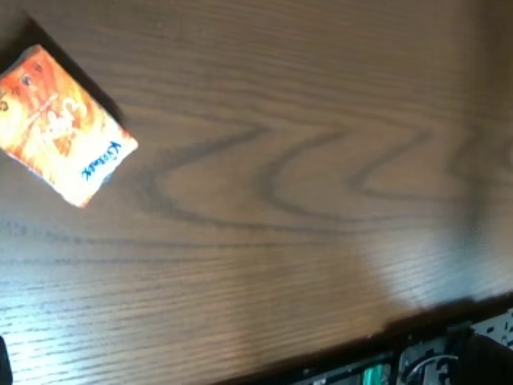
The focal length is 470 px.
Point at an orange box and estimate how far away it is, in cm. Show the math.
Pixel: (36, 114)
Edge pixels: (22, 161), (87, 93)
Size in the image = √((87 − 22)² + (161 − 93)²) = 94 px
True size ≈ 4.8 cm
Depth = focal length × true size ÷ size in the image = 470 × 4.8 ÷ 94 = 24.0 cm
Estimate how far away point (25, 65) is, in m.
0.23
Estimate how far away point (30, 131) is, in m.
0.23
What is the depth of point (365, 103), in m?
0.40
